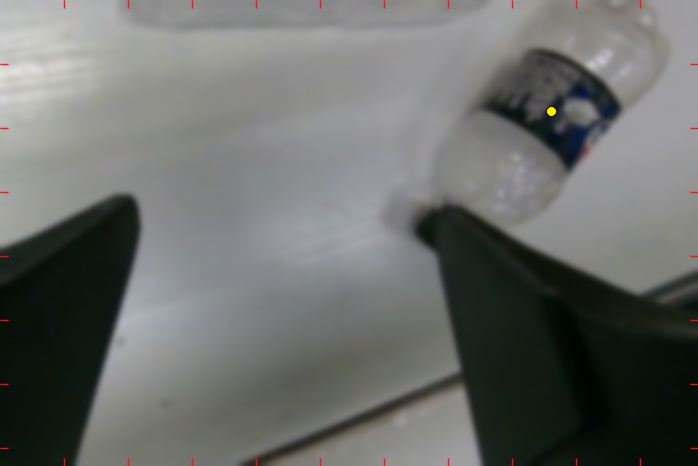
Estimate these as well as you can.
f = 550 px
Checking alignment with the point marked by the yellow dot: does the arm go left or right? Right.
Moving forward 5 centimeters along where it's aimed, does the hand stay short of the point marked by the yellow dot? Yes.
